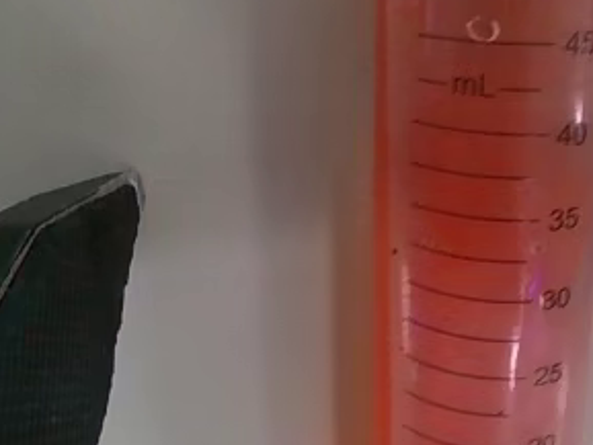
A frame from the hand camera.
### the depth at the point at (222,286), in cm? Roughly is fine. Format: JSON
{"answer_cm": 11}

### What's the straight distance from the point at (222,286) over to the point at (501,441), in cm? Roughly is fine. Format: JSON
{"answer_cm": 4}

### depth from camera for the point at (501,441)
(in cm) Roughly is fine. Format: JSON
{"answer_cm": 10}

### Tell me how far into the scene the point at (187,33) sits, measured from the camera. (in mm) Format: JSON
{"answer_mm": 97}

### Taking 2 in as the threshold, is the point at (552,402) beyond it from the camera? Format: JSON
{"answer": true}

